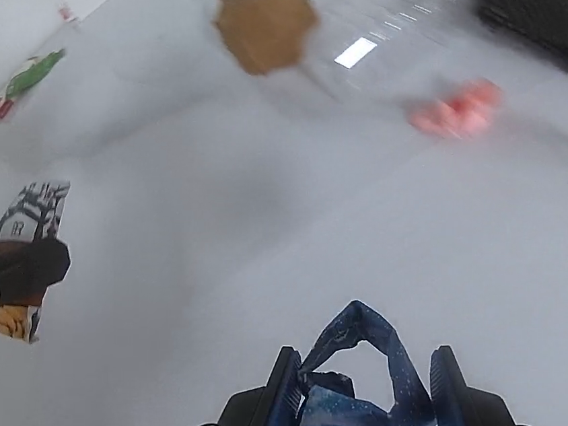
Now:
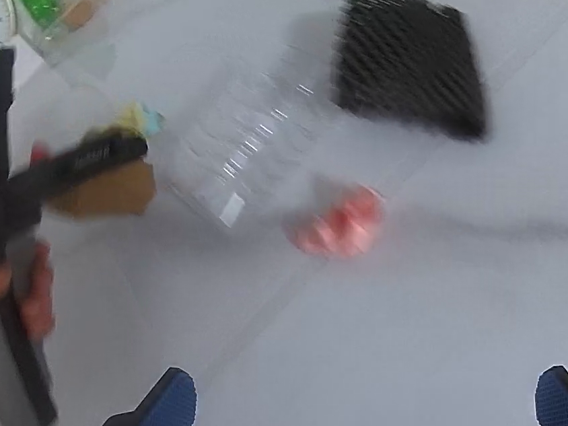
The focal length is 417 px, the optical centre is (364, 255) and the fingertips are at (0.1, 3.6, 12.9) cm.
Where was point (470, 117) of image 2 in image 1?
out of view
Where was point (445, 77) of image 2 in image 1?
[563, 21]
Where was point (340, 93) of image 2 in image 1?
[478, 5]
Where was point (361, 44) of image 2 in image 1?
out of view
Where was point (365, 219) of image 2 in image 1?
[484, 107]
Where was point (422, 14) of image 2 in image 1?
out of view
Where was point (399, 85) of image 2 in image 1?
[524, 15]
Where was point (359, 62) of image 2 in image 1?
out of view
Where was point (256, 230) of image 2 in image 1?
[373, 107]
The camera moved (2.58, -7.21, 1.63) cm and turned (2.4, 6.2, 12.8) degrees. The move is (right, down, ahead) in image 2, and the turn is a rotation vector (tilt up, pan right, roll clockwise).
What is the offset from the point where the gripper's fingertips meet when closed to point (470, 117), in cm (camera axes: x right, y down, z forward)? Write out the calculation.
Same point in image 1: out of view, so can't triangulate
Depth by eye ≈ 23.9 cm
Right of the camera ≈ 6.5 cm
Down from the camera ≈ -8.4 cm
From the fingertips = (right, down, depth) − fingertips = (6.5, -8.4, 23.9) − (0.1, 3.6, 12.9) = (6.4, -12.0, 11.0) cm
Would the fingertips close on that exact spot? no
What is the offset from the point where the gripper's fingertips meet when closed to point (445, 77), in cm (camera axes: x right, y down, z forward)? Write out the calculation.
Same point in image 1: (563, 21)
Lens distortion: too large to triangulate
Depth by eye ≈ 24.6 cm
Right of the camera ≈ 5.2 cm
Down from the camera ≈ -11.4 cm
From the fingertips = (right, down, depth) − fingertips = (5.2, -11.4, 24.6) − (0.1, 3.6, 12.9) = (5.1, -15.0, 11.7) cm
Would the fingertips close on that exact spot? no
